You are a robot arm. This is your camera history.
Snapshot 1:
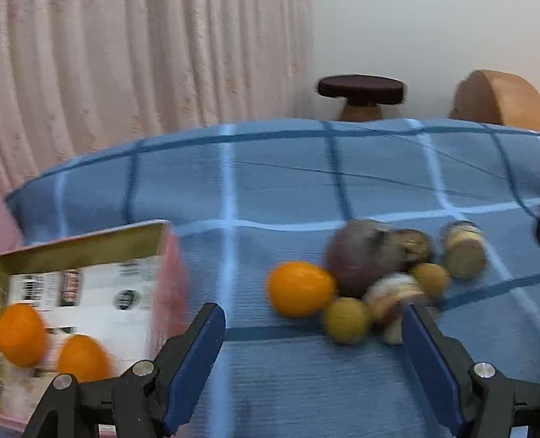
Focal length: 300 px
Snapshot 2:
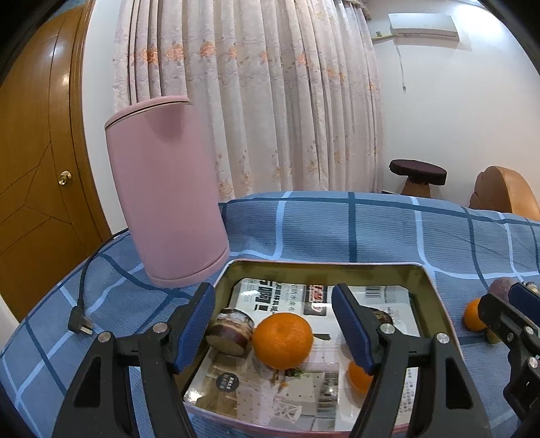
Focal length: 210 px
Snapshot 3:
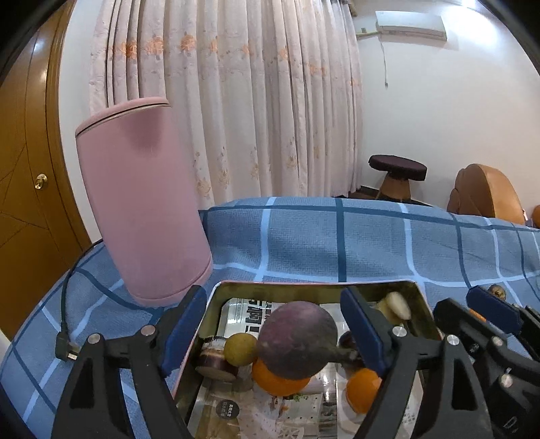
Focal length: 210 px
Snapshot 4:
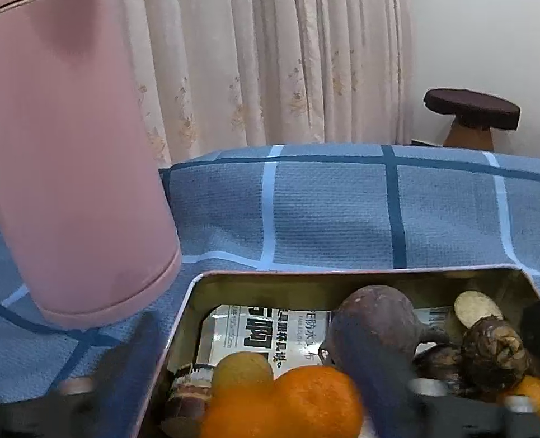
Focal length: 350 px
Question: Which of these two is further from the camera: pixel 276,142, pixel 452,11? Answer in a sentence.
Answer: I think pixel 452,11.

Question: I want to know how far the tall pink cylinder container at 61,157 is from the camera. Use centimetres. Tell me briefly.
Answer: Close to 16.9 cm.

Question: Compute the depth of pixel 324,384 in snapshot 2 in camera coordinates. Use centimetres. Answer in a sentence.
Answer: That's 12.5 cm.

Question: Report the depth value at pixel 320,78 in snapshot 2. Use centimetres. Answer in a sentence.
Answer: The camera is 112.0 cm from pixel 320,78 in snapshot 2.

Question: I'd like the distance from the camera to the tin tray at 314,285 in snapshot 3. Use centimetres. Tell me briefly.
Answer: 18.9 cm from the camera.

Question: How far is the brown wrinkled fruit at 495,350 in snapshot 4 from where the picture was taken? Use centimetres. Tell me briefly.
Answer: Looks like 11.8 cm.

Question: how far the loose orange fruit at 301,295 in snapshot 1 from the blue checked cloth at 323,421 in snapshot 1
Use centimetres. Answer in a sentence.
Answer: The distance is about 7.3 cm.

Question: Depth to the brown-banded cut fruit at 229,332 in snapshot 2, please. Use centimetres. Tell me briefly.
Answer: Roughly 14.4 cm from the viewpoint.

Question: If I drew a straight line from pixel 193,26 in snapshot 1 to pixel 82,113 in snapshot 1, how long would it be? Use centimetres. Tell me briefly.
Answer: Close to 65.1 cm.

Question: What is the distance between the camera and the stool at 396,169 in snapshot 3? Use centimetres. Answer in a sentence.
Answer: The depth is 160.7 cm.

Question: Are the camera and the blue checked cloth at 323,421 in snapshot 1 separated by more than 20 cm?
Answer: no

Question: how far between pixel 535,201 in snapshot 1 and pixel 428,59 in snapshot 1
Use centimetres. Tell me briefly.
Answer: Around 224.9 cm.

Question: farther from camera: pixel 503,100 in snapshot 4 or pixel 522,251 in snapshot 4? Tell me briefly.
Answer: Farther: pixel 503,100 in snapshot 4

